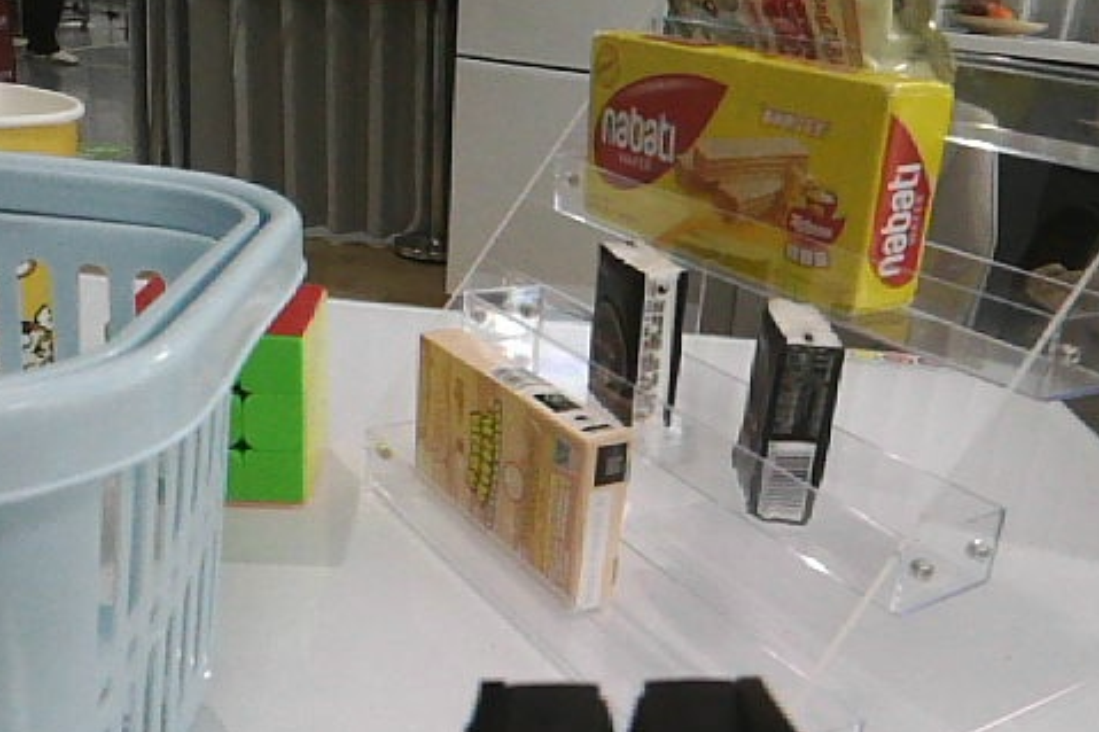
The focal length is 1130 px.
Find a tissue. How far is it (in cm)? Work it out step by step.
Location: (792, 407)
Edges: (768, 519), (810, 307)
Size in the image = sqrt((810 - 768)^2 + (519 - 307)^2) = 216 px
Real size: about 8.4 cm
Depth = focal length * real size / size in the image = 1130 * 8.4 / 216 = 43.9 cm
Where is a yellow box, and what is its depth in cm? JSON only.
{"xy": [521, 464], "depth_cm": 51.6}
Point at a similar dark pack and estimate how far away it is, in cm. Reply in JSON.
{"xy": [632, 333], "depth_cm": 50.4}
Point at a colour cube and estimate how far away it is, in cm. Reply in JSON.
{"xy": [276, 407], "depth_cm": 55.3}
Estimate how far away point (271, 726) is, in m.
0.42
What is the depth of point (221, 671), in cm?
44.5
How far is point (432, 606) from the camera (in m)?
0.50
